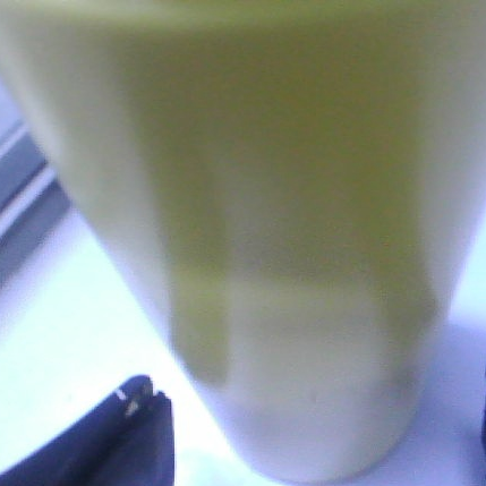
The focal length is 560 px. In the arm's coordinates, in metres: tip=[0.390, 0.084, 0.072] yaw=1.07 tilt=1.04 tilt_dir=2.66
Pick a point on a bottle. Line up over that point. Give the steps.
Bottle: pixel (293, 227)
Spot straight below the gripper: (326, 411)
Error right in the picture ≈ -0.001 m
Error up in the picture ≈ -0.007 m (as if seen from straight overhead; perspective puts the point's pixel above the landing spot)
Picture right, in the arm's axes = (cos(yaw), sin(yaw)) = (cos(1.07), sin(1.07)) = (0.480, 0.877)
Picture up, in the arm's axes = (-sin(yaw), cos(yaw)) = (-0.877, 0.480)
Move = error right * picture right + error up * picture up = -0.001 * (0.480, 0.877) + (-0.007) * (-0.877, 0.480) = (0.006, -0.004) m
New position = tip + move = (0.390, 0.084) + (0.006, -0.004) = (0.396, 0.080) m
Distance to move = sqrt(0.006^2 + (-0.004)^2) = 0.007 m
Lined up before the move (within 0.02 m)? 0.007 < 0.02, so yes
